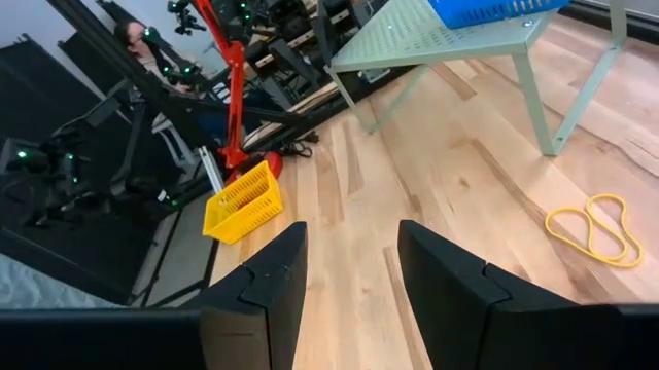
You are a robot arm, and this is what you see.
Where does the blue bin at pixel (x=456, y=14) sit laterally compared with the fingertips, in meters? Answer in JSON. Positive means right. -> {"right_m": 0.135}
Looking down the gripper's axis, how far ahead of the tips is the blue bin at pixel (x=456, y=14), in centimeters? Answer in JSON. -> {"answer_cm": 32.6}
